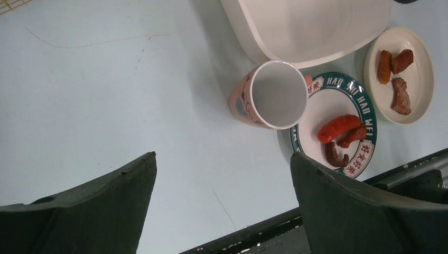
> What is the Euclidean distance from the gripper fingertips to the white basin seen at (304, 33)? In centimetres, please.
34.9
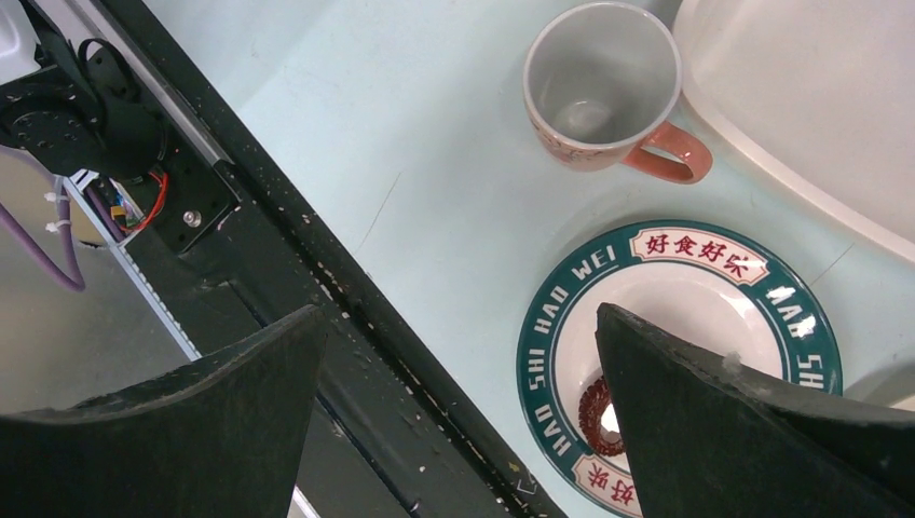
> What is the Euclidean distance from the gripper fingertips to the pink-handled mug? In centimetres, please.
21.5
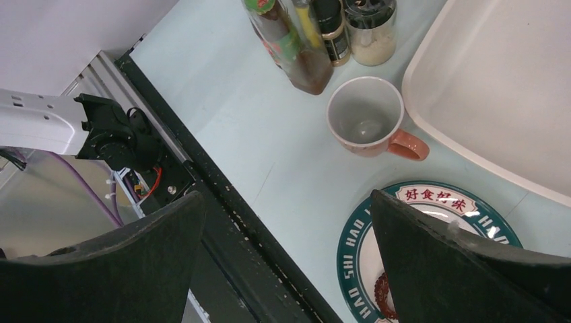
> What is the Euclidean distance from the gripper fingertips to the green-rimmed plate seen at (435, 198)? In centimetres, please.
26.8
